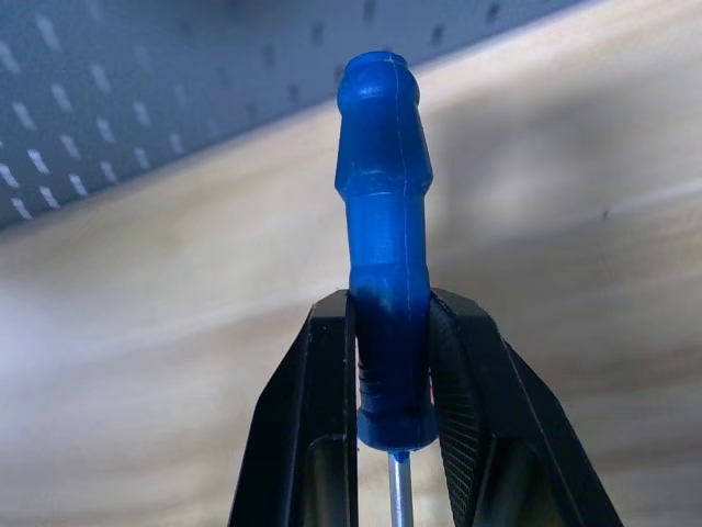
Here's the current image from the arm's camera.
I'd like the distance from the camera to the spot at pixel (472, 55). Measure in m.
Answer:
0.211 metres, roughly.
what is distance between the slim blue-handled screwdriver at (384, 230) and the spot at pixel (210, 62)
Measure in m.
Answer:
approx 0.170 metres
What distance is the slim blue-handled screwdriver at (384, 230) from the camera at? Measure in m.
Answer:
I'd say 0.091 metres.
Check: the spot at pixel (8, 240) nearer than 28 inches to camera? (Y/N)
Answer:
Y
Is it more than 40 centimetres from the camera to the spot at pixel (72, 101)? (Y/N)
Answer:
N
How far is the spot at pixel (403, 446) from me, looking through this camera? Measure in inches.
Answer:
Its depth is about 3.6 inches.
